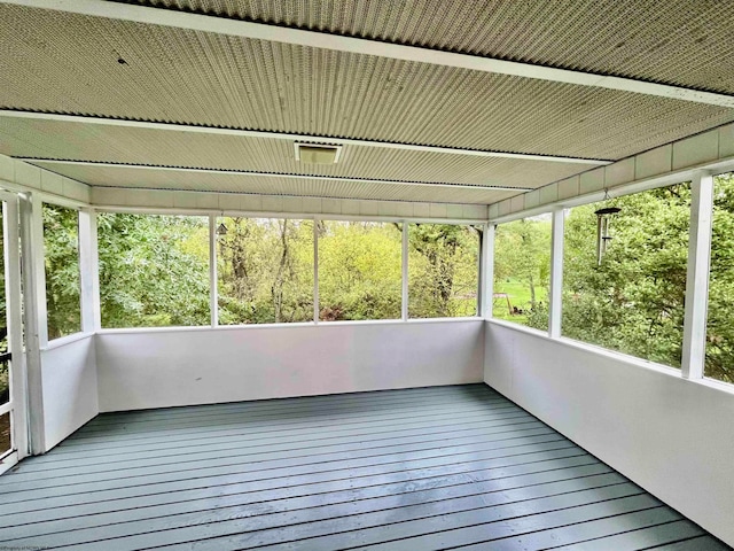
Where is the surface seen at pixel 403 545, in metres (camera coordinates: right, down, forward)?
(0.20, 1.52, 1.95)

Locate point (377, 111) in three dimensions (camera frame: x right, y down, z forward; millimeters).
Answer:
(57, -848, 1800)

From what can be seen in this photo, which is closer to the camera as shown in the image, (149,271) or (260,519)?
(260,519)

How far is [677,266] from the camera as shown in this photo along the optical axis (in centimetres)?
249

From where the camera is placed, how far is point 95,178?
10.6 ft

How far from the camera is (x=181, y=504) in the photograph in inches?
89.7

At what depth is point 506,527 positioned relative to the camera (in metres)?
2.09

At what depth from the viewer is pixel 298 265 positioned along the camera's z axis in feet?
14.0

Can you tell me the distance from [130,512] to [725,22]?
368 centimetres

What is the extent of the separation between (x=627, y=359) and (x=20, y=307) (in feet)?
15.7

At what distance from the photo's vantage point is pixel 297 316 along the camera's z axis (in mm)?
4246

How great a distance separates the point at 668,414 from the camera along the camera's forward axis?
2.31m

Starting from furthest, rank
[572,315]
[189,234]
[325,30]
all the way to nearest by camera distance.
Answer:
[189,234]
[572,315]
[325,30]

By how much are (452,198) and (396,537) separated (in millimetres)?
3312

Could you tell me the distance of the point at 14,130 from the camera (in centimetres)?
204

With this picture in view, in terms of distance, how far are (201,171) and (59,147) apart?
0.90 meters

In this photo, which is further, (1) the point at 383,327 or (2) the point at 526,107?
(1) the point at 383,327

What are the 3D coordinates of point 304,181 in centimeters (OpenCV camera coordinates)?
(-60, -90, 332)

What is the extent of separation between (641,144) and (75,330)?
16.5 feet

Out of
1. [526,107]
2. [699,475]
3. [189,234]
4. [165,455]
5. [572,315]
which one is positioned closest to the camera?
[526,107]

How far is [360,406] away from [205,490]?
1.77 meters

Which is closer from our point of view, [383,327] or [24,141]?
[24,141]

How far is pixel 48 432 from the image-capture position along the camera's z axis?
291cm
